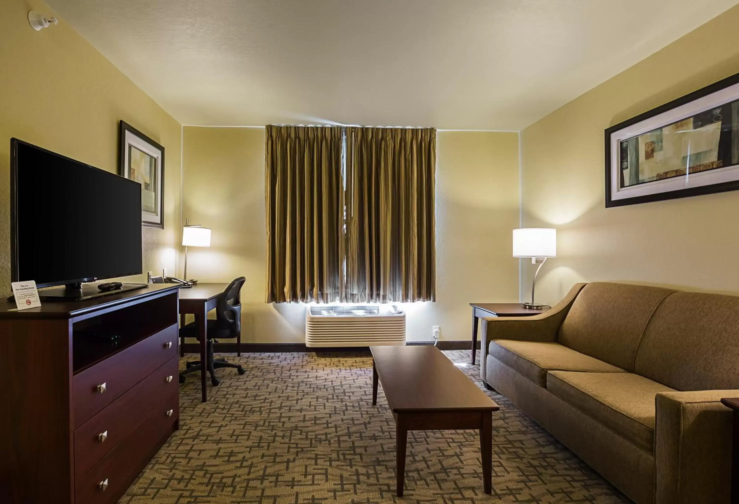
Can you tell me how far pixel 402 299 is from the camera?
4.27 m

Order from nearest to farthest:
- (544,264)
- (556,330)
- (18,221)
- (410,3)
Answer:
1. (18,221)
2. (410,3)
3. (556,330)
4. (544,264)

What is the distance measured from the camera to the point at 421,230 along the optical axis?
168 inches

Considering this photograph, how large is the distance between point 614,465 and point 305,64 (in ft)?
9.91

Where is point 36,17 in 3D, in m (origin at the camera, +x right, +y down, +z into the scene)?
(-1.78, -1.26, 2.06)

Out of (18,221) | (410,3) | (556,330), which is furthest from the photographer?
(556,330)

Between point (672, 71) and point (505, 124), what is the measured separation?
70.2 inches

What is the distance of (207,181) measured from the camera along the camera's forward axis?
4223 mm

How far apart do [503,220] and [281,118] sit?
270 cm

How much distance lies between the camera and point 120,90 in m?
2.96

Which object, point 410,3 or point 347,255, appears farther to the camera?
point 347,255

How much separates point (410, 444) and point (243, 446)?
0.98 m

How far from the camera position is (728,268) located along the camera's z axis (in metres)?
2.15

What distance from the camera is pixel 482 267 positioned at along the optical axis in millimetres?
4441

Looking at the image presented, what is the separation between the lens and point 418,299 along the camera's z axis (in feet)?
14.1

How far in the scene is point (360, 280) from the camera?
14.0 feet

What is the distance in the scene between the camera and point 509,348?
276cm

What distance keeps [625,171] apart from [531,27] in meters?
1.28

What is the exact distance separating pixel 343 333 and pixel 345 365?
35cm

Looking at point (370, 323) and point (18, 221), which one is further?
point (370, 323)

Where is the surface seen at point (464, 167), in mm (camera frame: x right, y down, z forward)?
(1099, -977, 4441)

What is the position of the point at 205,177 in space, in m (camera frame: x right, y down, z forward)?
(-1.80, -0.82, 4.22)

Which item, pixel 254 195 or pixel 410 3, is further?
pixel 254 195
